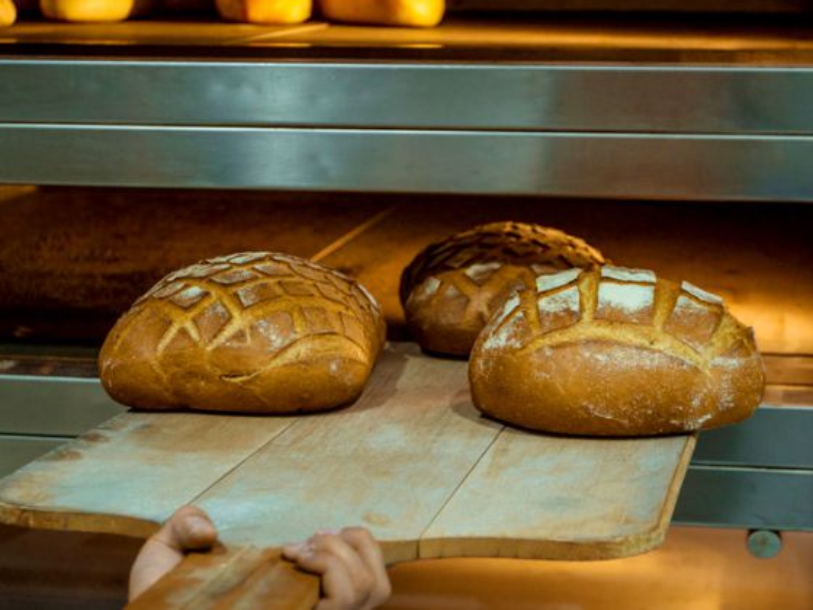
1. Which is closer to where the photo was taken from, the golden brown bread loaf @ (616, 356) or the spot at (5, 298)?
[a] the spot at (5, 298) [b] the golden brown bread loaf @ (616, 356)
b
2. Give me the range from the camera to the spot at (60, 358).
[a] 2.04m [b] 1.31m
a
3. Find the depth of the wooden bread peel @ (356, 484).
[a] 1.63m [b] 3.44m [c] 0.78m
a
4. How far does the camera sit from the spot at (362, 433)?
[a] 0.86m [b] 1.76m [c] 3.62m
b
